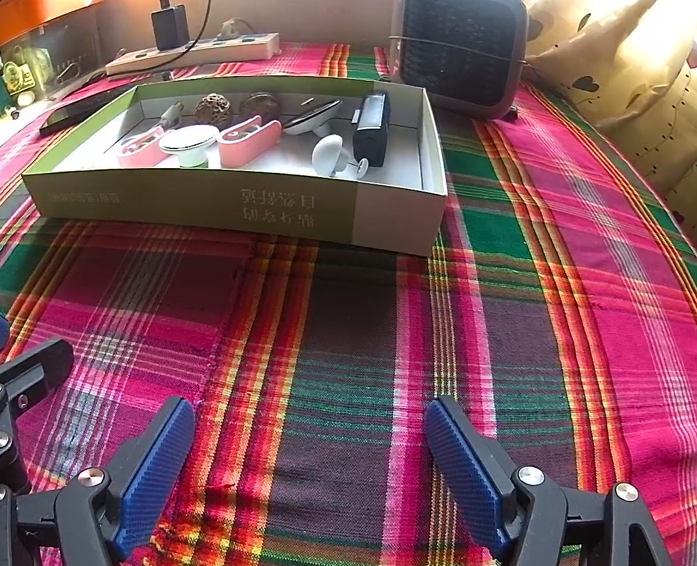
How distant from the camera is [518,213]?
0.204 meters

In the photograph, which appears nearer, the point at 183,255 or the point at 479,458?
the point at 479,458

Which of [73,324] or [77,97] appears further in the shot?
[77,97]

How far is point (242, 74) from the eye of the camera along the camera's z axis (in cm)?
35.7

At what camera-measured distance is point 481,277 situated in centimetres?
16.6

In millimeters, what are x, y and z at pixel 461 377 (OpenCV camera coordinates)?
(43, 35, 132)

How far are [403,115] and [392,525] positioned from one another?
0.842 ft

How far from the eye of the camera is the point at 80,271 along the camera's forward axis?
15.2 cm

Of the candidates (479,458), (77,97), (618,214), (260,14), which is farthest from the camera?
(260,14)

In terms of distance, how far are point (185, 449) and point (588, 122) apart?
540 mm

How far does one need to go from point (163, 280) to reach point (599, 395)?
0.660 feet

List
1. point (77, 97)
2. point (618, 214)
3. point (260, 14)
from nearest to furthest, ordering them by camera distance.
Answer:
point (618, 214) < point (77, 97) < point (260, 14)

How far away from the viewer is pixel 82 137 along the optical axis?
0.199 m

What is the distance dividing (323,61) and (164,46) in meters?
0.232

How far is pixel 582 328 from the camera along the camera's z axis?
0.498 ft

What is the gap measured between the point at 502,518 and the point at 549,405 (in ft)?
0.258

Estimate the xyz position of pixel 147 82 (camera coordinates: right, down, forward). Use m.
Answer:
(-0.217, -0.233, 0.326)

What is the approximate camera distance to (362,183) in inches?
5.68

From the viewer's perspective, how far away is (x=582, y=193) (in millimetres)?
239

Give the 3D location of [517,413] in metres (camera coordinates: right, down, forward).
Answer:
(0.065, 0.047, 0.122)

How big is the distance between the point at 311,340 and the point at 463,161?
0.177 meters

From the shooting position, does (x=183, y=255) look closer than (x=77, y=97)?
Yes

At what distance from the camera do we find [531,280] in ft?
0.553
